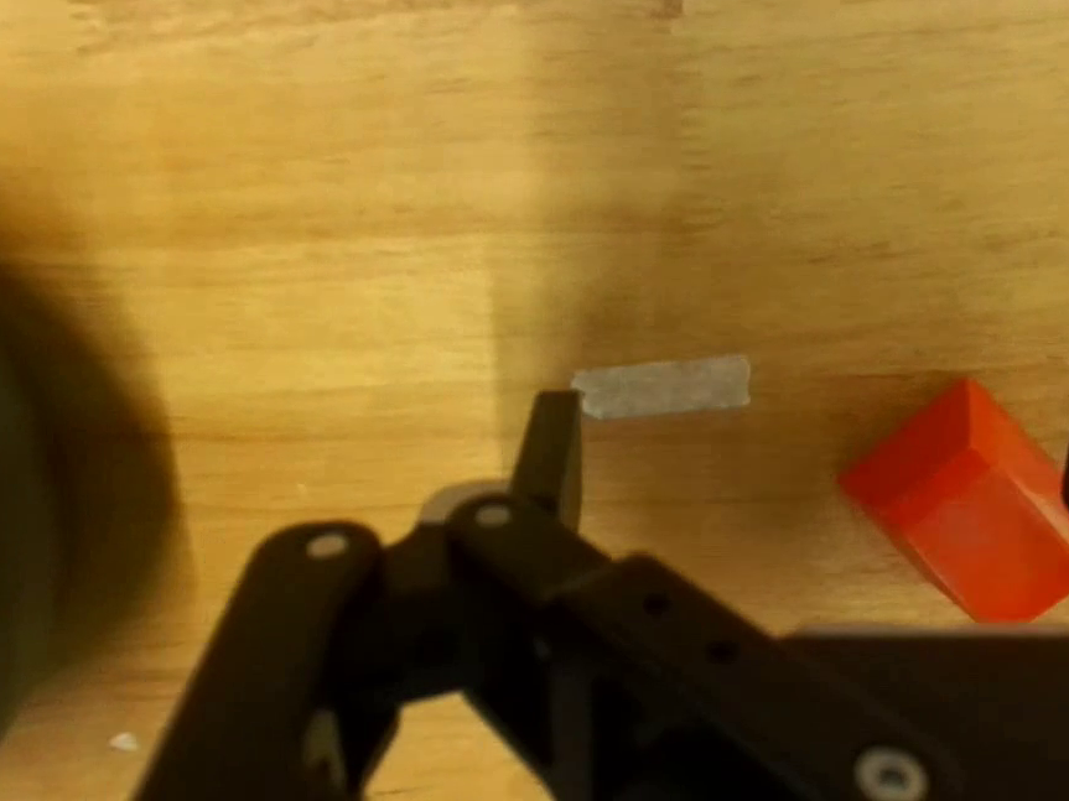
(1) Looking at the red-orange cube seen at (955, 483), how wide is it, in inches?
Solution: 1.9 in.
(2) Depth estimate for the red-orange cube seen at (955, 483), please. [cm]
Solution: 18.0 cm.
